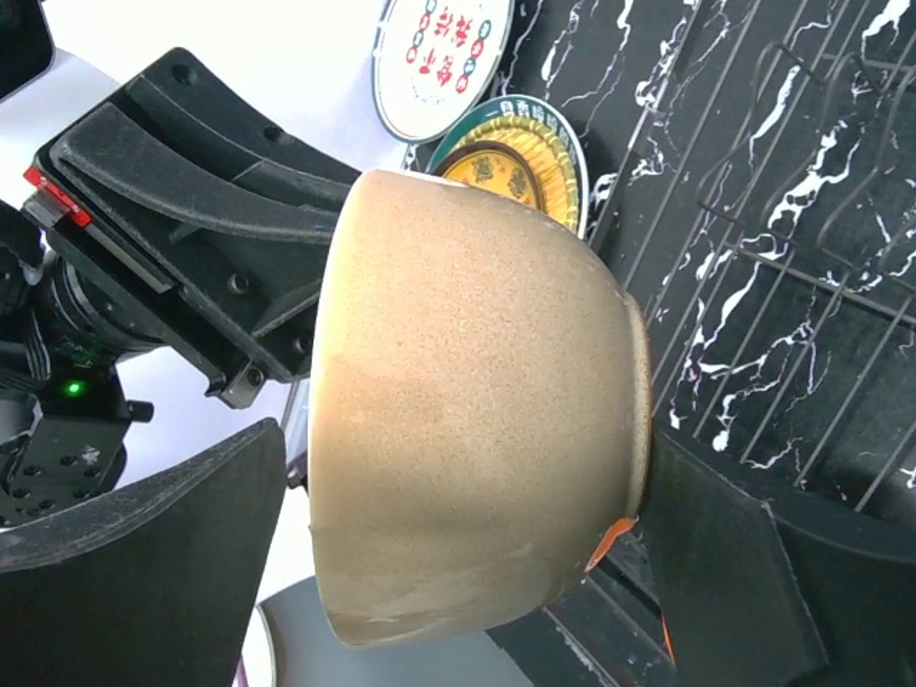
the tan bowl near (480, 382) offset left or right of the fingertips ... 4 millimeters to the right
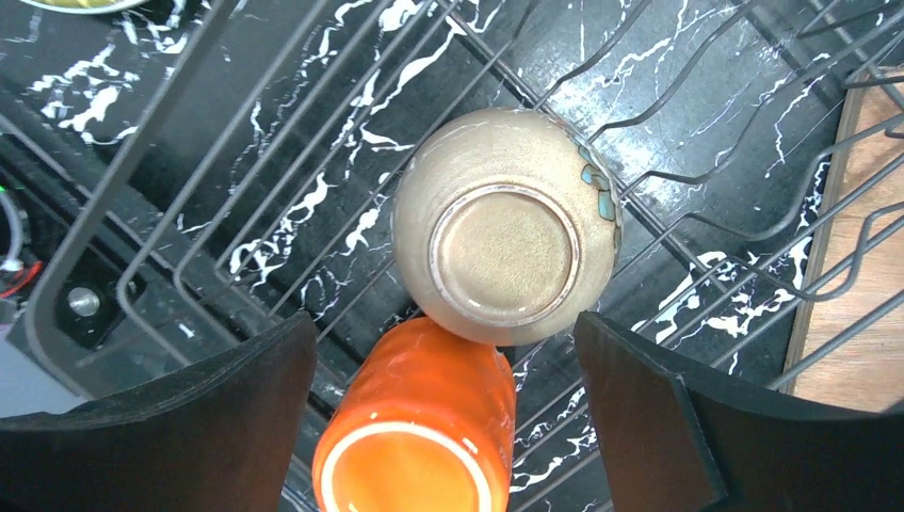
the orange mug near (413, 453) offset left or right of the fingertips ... 14 millimeters to the left
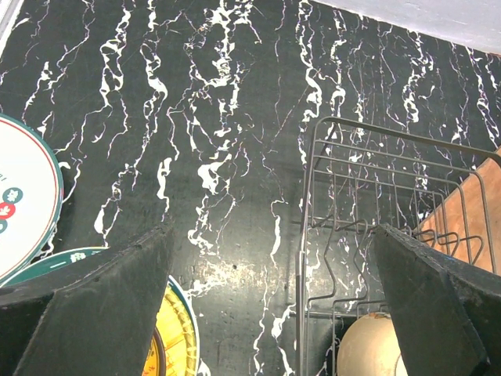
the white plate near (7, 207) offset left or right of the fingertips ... 272 millimeters to the left
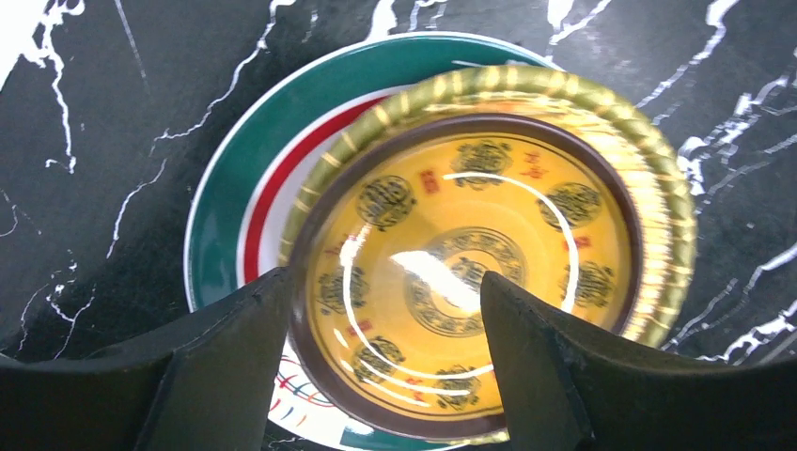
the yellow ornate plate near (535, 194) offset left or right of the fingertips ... 60 millimeters to the right
